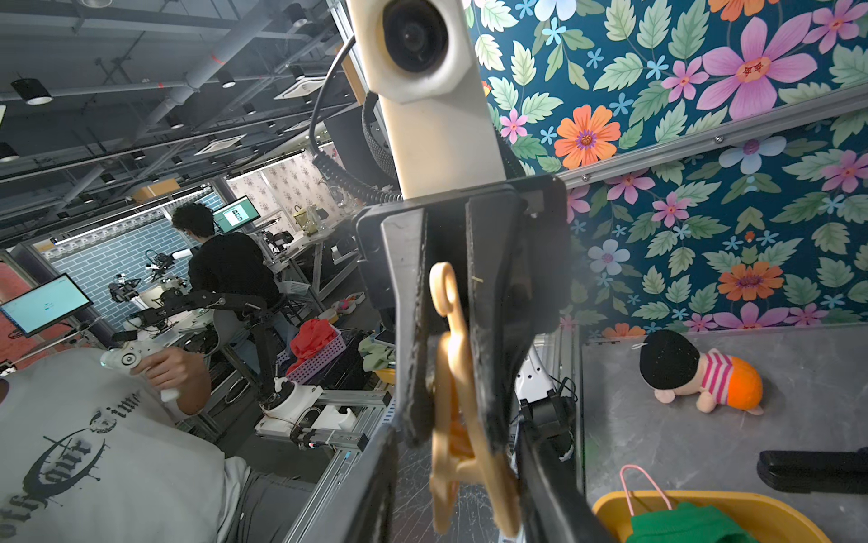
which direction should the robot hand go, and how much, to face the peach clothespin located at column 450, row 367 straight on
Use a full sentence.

You point straight at the peach clothespin located at column 450, row 367 after moving 0.0 centimeters to the right and 2.4 centimeters up.

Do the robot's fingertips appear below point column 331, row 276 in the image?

Yes.

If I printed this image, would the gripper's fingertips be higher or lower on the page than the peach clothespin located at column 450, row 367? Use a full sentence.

The gripper's fingertips are lower in the image.

